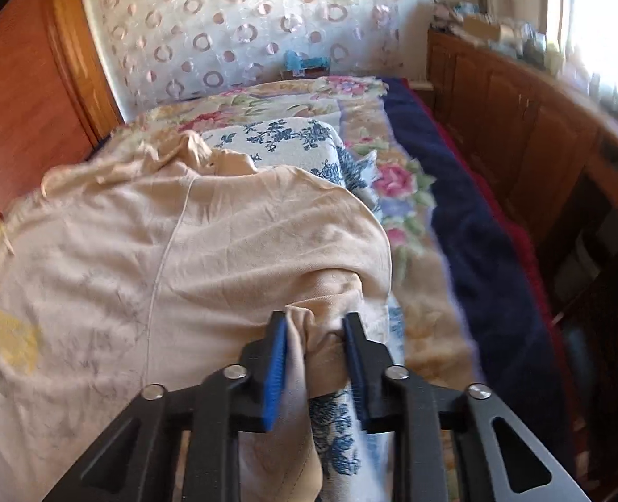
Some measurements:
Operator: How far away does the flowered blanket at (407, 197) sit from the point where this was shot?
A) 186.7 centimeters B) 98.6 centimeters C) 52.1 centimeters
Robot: C
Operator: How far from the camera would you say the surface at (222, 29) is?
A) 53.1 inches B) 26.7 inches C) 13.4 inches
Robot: A
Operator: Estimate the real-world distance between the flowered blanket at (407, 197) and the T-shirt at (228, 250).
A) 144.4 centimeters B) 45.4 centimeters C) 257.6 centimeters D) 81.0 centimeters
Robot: B
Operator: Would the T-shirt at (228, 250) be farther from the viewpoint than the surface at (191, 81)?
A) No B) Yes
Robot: A
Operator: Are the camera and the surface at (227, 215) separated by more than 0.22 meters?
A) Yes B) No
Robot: B
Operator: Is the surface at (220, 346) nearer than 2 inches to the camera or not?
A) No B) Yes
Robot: A
